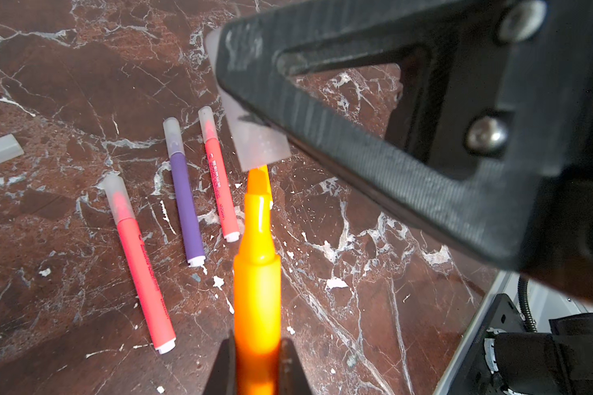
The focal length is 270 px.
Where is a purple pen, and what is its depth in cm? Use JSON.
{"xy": [186, 209], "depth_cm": 24.3}
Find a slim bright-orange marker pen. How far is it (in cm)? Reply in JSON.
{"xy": [148, 290], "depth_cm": 20.7}
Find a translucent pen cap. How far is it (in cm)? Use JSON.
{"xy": [113, 184], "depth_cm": 22.7}
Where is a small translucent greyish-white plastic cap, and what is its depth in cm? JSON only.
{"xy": [2, 148], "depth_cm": 20.1}
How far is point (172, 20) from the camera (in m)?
0.332
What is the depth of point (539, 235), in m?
0.056
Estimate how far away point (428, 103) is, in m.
0.085
